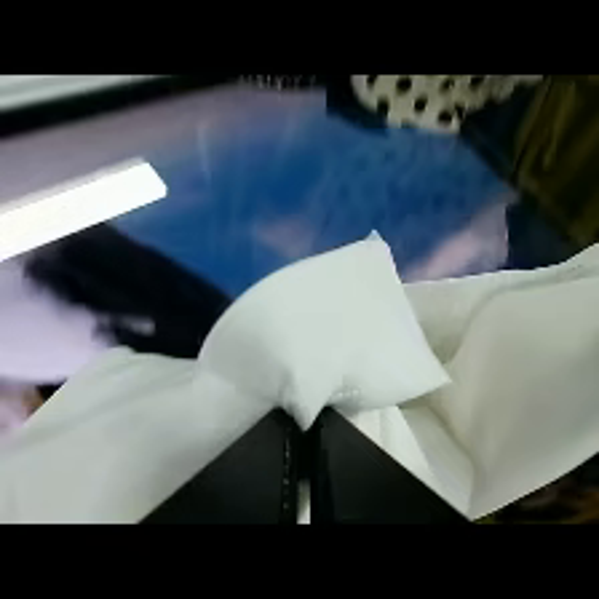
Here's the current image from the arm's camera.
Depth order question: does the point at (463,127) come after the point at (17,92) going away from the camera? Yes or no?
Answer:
yes
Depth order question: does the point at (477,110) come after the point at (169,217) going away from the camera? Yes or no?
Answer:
yes
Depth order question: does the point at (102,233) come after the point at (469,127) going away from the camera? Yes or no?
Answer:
no
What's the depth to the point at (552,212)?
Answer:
1.097 metres
